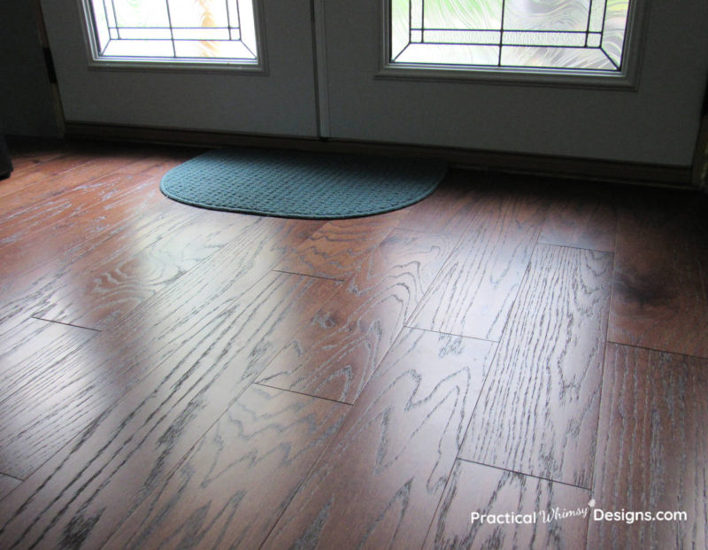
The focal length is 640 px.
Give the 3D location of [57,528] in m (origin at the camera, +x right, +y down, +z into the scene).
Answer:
(-0.34, 0.29, 0.73)

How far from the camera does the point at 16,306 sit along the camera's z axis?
121 cm

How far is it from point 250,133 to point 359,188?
1.85ft

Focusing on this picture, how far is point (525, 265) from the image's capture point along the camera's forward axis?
1.33m

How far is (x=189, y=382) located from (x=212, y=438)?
0.14 m

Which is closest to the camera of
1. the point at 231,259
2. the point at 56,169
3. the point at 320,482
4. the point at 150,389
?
the point at 320,482

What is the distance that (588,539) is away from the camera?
2.31 ft

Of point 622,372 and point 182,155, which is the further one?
point 182,155

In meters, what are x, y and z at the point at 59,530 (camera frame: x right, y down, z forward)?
(-0.33, 0.29, 0.73)

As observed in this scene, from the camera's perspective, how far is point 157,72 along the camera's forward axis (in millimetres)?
2158

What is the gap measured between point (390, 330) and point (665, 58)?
110 cm

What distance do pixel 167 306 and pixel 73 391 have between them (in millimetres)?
271

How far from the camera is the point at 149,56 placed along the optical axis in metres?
2.17

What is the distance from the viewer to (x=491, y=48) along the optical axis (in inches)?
70.5

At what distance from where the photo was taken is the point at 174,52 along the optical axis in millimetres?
2135

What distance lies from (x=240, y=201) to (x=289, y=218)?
0.17 m

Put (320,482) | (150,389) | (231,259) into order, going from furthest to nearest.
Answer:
1. (231,259)
2. (150,389)
3. (320,482)

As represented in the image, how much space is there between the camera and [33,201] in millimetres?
1751

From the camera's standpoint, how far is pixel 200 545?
71cm

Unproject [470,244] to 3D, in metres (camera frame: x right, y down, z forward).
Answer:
(0.26, -0.07, 1.43)

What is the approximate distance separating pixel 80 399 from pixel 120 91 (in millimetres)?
1587

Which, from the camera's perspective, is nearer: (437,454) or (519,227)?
(437,454)

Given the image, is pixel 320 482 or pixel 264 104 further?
pixel 264 104
